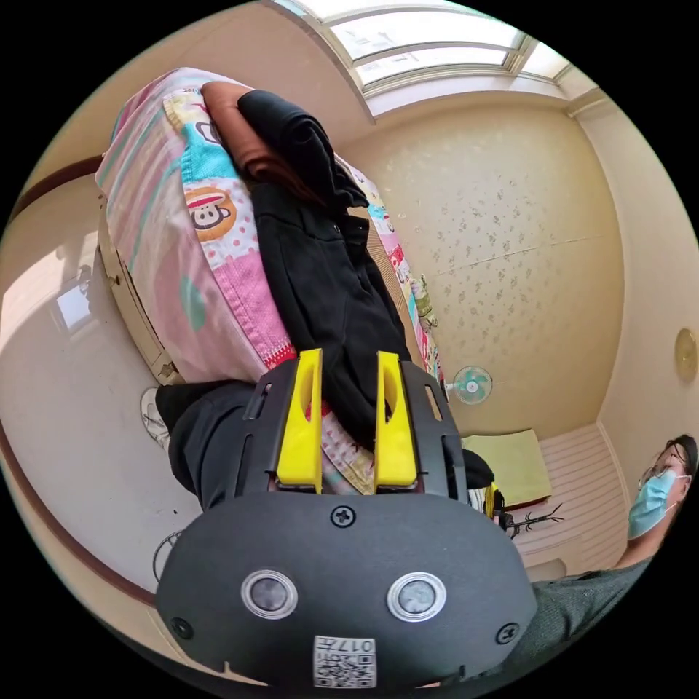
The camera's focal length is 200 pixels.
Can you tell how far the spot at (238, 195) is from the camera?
0.23m
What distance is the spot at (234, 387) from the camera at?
0.28m
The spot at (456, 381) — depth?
2.05m
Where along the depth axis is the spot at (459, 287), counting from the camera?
1.80m
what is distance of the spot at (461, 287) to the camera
1.80m
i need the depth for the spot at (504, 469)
2.02m
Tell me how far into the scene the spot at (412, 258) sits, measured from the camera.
1.80m
